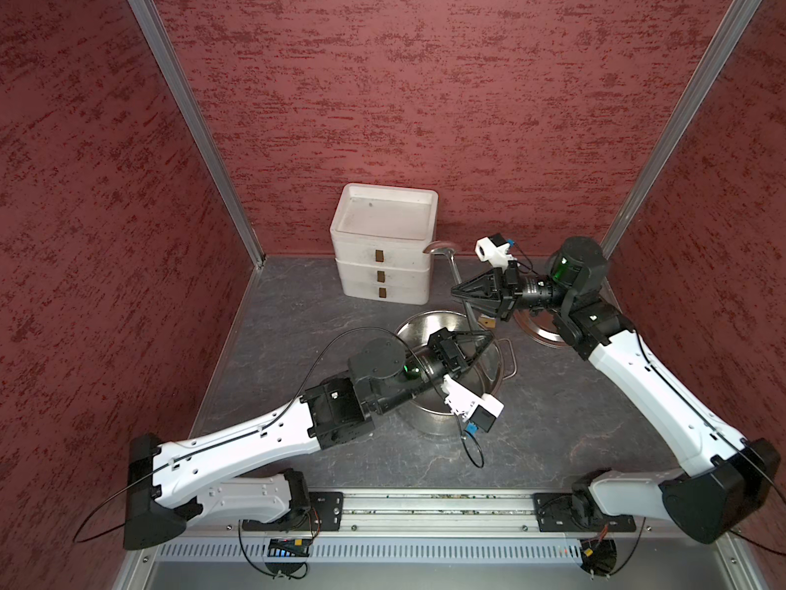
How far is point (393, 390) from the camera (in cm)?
44.8
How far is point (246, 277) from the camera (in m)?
1.21
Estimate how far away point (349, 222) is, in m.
0.99
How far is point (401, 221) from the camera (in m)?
0.99
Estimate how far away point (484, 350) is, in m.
0.54
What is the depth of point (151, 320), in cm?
76.3
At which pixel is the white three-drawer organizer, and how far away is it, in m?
(381, 236), 0.936 m
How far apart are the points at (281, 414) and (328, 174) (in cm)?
75.1
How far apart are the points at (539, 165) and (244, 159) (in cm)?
81.8
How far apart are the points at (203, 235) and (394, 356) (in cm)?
78.6
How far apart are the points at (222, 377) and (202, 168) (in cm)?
56.8
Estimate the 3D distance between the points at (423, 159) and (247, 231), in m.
0.61
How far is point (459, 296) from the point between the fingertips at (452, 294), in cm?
1.7
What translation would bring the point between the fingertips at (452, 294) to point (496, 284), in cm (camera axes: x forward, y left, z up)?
-2.0, -6.9, 1.5
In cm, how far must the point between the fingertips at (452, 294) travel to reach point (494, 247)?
11.3
